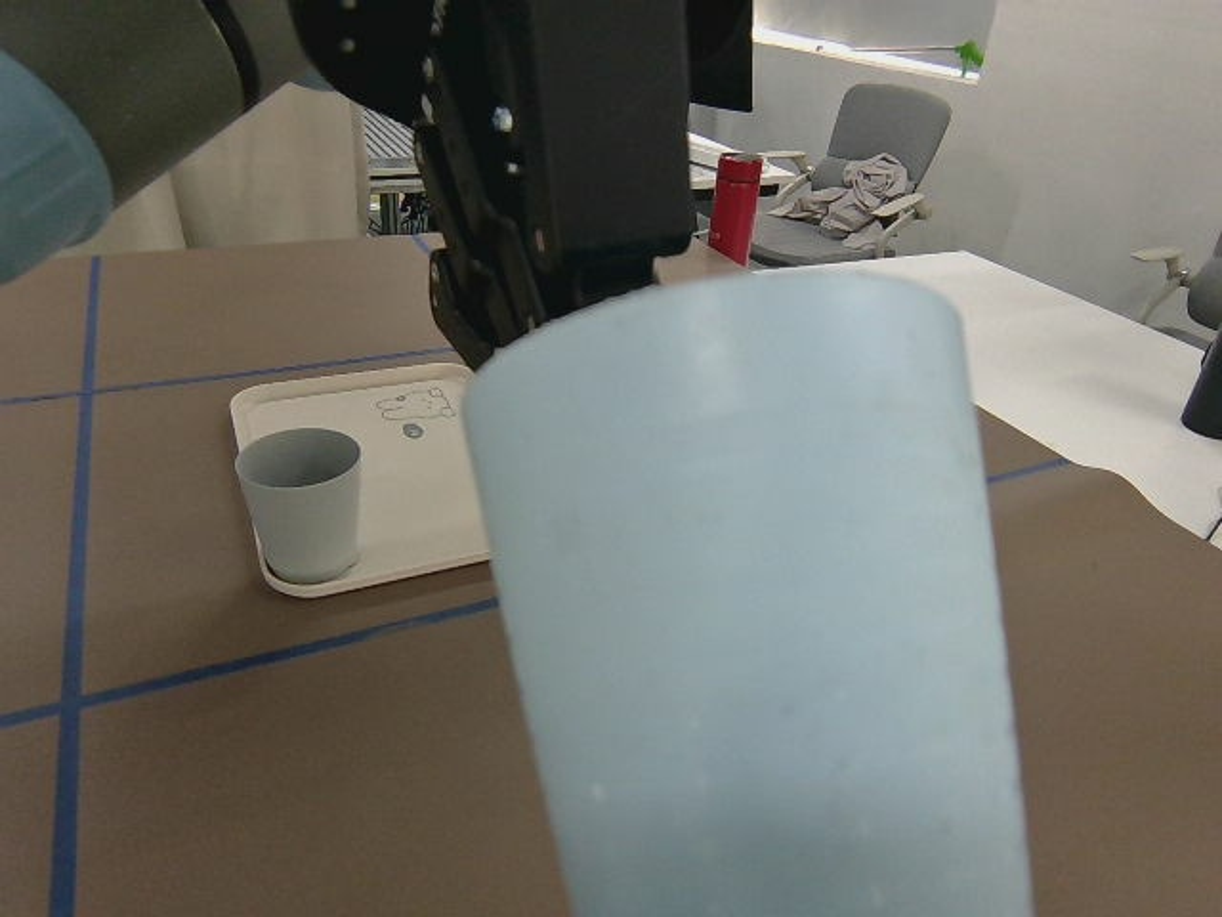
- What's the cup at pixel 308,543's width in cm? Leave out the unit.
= 6.7
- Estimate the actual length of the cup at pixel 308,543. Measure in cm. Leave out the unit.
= 10.3
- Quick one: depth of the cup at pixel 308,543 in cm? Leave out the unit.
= 56.6
